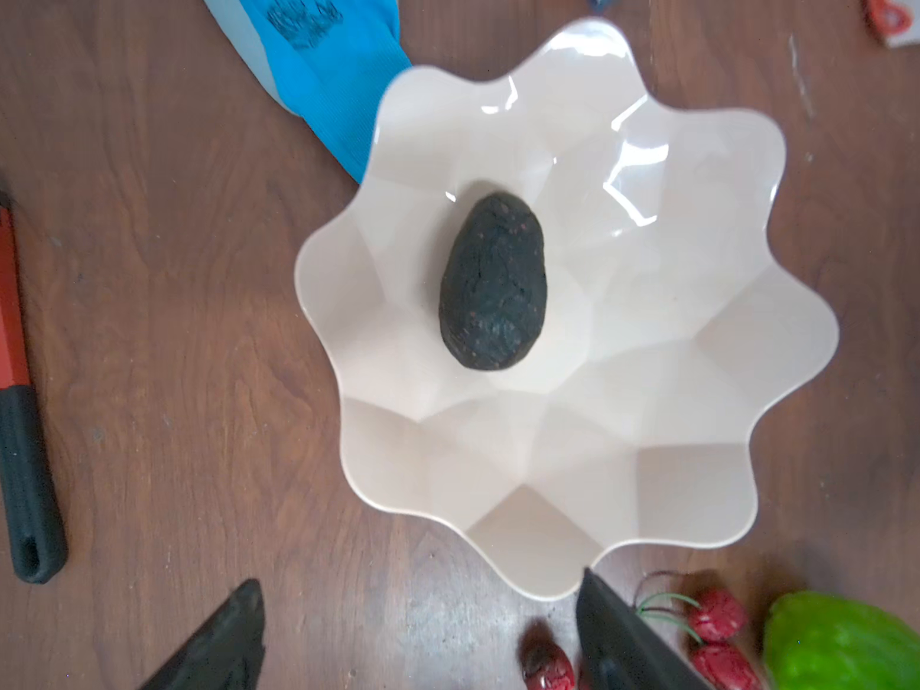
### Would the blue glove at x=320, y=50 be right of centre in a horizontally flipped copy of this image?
yes

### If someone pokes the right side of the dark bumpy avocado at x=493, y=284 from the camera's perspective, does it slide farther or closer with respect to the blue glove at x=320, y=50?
closer

